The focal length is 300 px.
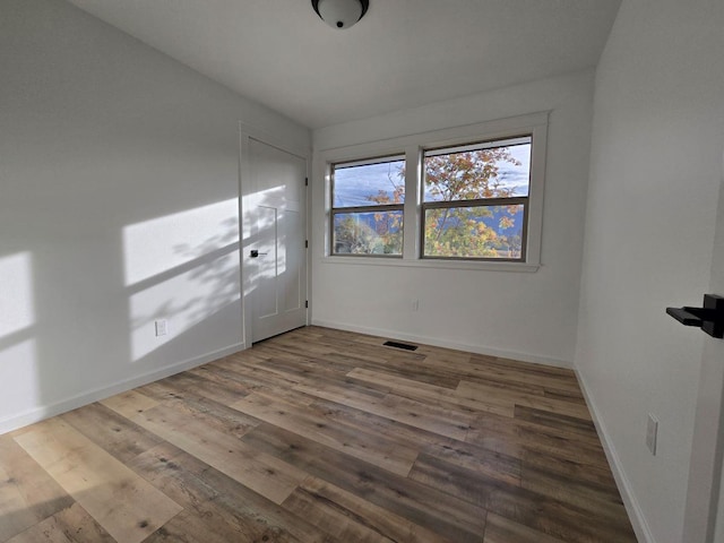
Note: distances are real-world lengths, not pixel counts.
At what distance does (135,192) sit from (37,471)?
1.66m

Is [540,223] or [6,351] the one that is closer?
[6,351]

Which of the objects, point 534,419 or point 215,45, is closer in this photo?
point 534,419

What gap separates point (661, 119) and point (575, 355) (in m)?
2.03

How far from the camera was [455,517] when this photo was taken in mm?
1162

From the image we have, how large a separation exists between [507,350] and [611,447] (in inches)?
53.5

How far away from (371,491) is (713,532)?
104 cm

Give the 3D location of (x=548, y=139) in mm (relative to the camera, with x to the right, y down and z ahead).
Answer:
(1587, -1124, 2553)

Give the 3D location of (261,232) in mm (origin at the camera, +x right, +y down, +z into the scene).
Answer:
(-1053, -411, 3148)

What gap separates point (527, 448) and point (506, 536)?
23.2 inches

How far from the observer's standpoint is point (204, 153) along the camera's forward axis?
99.9 inches

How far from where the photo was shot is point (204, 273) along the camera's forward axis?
261 cm

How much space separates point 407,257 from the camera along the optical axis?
3213 mm

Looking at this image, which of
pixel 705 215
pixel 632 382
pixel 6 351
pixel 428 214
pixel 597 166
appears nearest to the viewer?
pixel 705 215

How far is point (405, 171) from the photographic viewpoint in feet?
10.4

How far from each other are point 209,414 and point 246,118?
8.48 feet

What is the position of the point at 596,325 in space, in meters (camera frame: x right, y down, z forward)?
(1.50, 0.34, 1.92)

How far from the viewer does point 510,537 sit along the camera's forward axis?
108 cm

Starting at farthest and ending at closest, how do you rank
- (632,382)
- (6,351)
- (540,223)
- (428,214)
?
(428,214)
(540,223)
(6,351)
(632,382)

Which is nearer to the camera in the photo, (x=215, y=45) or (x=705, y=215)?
(x=705, y=215)

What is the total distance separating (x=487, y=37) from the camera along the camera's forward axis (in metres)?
2.04

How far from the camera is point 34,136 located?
1.68 metres

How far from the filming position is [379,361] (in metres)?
2.72
